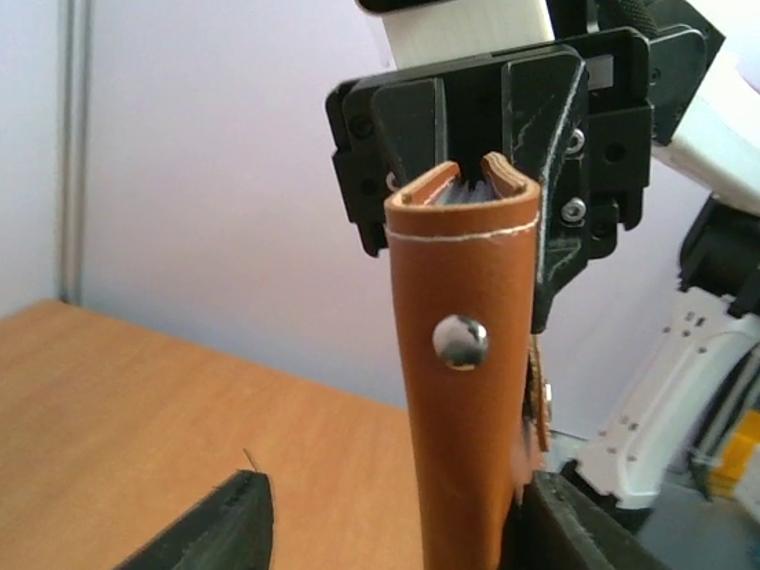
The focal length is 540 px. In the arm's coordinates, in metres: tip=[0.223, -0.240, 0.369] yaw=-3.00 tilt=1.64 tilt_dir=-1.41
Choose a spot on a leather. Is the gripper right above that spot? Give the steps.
Leather: pixel (461, 258)
Going straight down, the gripper lands at: (395, 500)
Error right in the image ≈ -0.005 m (measured in the arm's xy plane; from this camera angle, the point appears right of the landing spot)
Error up in the image ≈ -0.018 m (measured in the arm's xy plane; from this camera angle, the point appears above the landing spot)
Image right, in the arm's axes = (cos(yaw), sin(yaw)) = (cos(-3.00), sin(-3.00)) = (-0.990, -0.141)
Image up, in the arm's axes = (-sin(yaw), cos(yaw)) = (0.141, -0.990)
Move = error right × image right + error up × image up = -0.005 × (-0.990, -0.141) + (-0.018) × (0.141, -0.990) = (0.002, 0.019) m
Goal = tip + move = (0.223, -0.240) + (0.002, 0.019) = (0.225, -0.221) m
Length of the move = √(0.002² + 0.019²) = 0.019 m
Lined up (within 0.02 m)? 0.019 < 0.02, so yes
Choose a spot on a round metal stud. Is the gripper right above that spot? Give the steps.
Round metal stud: pixel (459, 335)
Going straight down, the gripper lands at: (395, 500)
Error right in the image ≈ -0.003 m
Error up in the image ≈ -0.018 m (measured in the arm's xy plane; from this camera angle, the point appears above the landing spot)
Image right, in the arm's axes = (cos(yaw), sin(yaw)) = (cos(-3.00), sin(-3.00)) = (-0.990, -0.141)
Image up, in the arm's axes = (-sin(yaw), cos(yaw)) = (0.141, -0.990)
Move = error right × image right + error up × image up = -0.003 × (-0.990, -0.141) + (-0.018) × (0.141, -0.990) = (0.000, 0.018) m
Goal = tip + move = (0.223, -0.240) + (0.000, 0.018) = (0.223, -0.222) m
Length of the move = √(0.000² + 0.018²) = 0.018 m
Lined up (within 0.02 m)? 0.018 < 0.02, so yes
